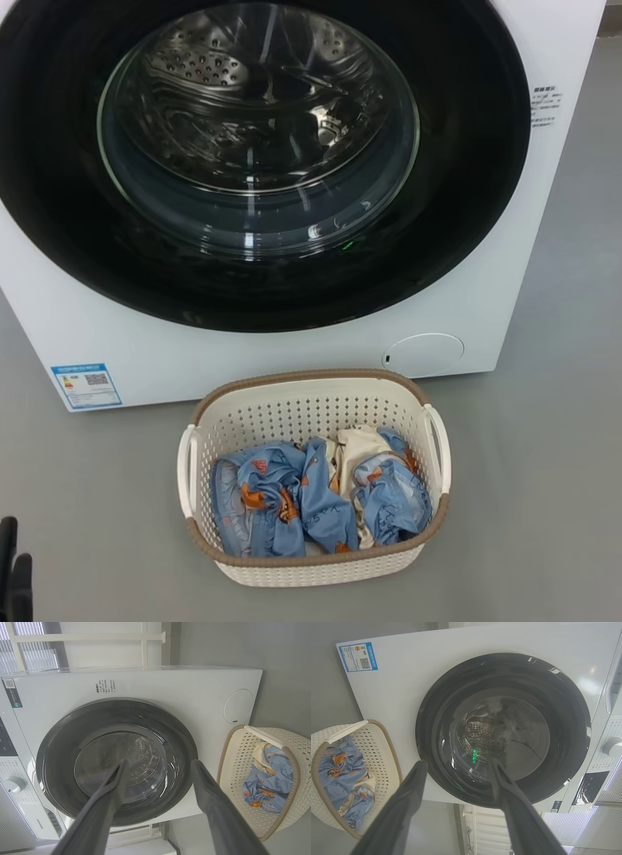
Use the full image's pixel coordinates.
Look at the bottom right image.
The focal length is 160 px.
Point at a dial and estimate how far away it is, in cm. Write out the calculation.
Location: (613, 746)
Edges: (609, 756), (619, 738)
Size in the image = √((619 - 609)² + (756 - 738)²) = 21 px
Physical size ≈ 5.4 cm
Distance = focal length × physical size / size in the image = 160 × 5.4 / 21 = 41.1 cm
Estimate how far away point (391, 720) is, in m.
0.51
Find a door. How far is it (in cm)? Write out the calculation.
Location: (436, 696)
Edges: (415, 741), (589, 718)
Size in the image = √((589 - 415)² + (741 - 718)²) = 176 px
Physical size ≈ 46.4 cm
Distance = focal length × physical size / size in the image = 160 × 46.4 / 176 = 42.2 cm
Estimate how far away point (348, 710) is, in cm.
49.2
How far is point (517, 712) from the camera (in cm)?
45.0
